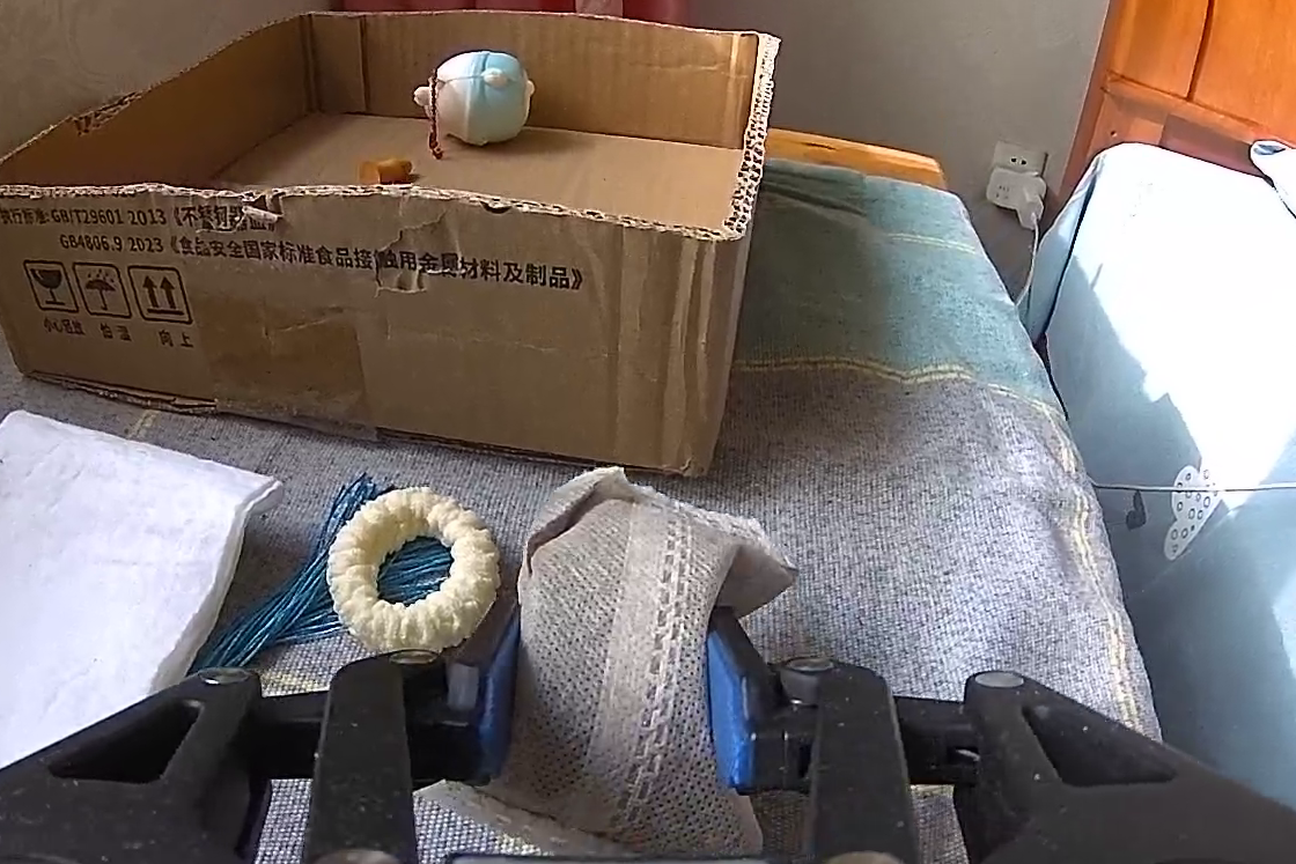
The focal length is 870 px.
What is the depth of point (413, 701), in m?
0.102
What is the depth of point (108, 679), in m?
0.156
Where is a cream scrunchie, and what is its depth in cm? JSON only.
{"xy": [433, 624], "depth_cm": 18.2}
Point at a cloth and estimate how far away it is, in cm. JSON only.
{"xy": [79, 567], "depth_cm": 18.0}
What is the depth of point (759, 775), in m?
0.100
